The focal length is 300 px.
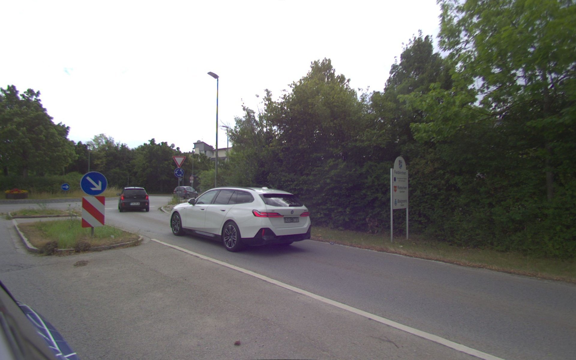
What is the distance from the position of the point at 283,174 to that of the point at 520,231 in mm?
7971

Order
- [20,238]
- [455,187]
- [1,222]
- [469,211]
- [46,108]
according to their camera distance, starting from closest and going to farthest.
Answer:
1. [20,238]
2. [469,211]
3. [455,187]
4. [1,222]
5. [46,108]

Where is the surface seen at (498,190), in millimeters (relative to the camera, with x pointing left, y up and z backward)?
(-6043, -304, -8411)

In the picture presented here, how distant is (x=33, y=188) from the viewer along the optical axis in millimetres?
26203

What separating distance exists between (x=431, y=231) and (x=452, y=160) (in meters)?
2.30

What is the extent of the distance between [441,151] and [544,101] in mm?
2903

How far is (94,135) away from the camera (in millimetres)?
54732

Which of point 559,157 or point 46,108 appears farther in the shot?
point 46,108

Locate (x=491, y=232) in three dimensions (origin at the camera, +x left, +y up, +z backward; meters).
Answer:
(-5.73, -1.43, -8.26)

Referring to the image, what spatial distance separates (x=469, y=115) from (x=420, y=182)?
2810 mm

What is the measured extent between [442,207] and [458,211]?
0.74 m

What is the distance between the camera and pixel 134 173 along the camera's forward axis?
5444 centimetres

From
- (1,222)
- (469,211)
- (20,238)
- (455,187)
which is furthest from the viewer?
(1,222)

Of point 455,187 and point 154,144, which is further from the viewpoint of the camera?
point 154,144

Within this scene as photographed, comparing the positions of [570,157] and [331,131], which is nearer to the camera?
[570,157]

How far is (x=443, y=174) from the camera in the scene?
31.1 ft

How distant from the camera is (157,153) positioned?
5084cm

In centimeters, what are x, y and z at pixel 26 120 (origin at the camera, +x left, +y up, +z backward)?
(2137, 475, -2489)

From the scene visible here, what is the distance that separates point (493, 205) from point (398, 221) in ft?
9.56

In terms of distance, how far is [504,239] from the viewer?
7.91 metres

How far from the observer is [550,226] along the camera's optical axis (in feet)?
23.7

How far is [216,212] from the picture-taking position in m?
7.43

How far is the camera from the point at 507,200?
795cm
